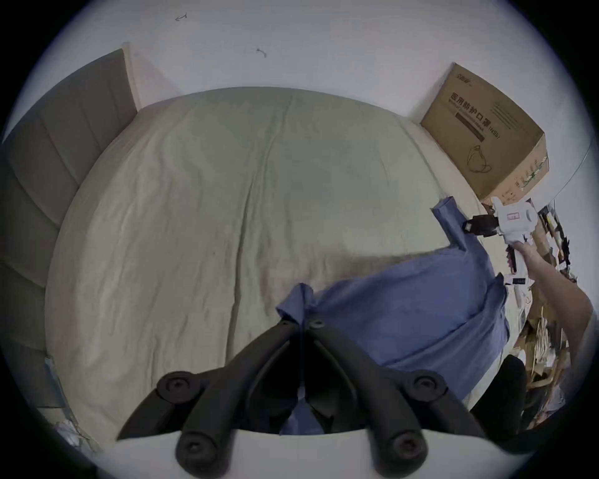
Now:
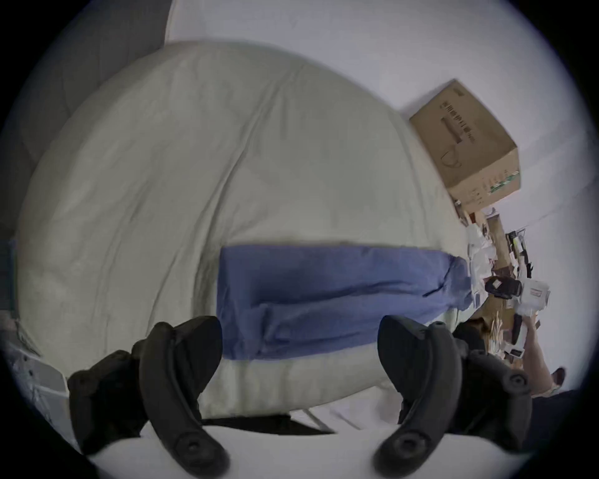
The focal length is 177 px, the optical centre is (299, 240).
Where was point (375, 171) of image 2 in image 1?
[407, 243]
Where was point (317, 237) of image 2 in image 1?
hidden
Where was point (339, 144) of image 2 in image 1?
[357, 221]
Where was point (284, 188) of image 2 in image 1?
hidden
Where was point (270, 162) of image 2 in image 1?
[270, 303]
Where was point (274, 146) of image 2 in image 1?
[270, 272]
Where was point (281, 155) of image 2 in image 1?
[282, 285]
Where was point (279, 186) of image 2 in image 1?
hidden
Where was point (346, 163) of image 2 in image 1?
[370, 253]
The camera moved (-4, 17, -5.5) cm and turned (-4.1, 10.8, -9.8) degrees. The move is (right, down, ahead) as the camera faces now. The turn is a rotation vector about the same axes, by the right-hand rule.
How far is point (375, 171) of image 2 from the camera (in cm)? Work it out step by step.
Match in image 1: (407, 243)
Lens distortion: too large to triangulate
Estimated depth ≈ 36.8 cm
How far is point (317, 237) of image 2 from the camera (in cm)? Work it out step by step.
Match in image 1: hidden, so can't triangulate
Estimated depth ≈ 24.1 cm
